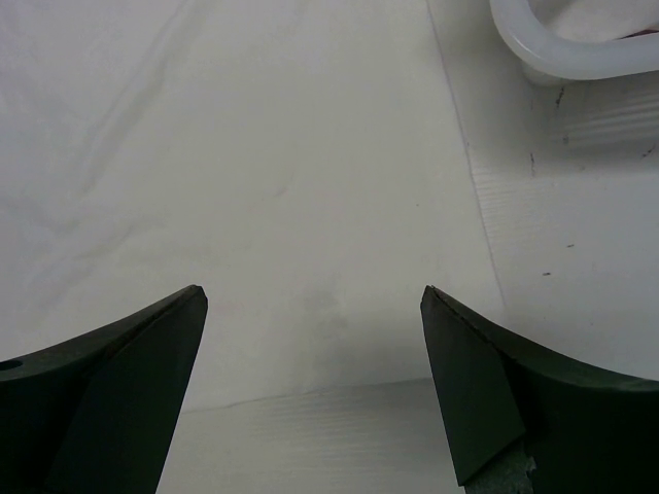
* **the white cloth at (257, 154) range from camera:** 0.29 m
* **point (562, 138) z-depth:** 0.25 m
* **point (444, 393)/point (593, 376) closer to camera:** point (593, 376)
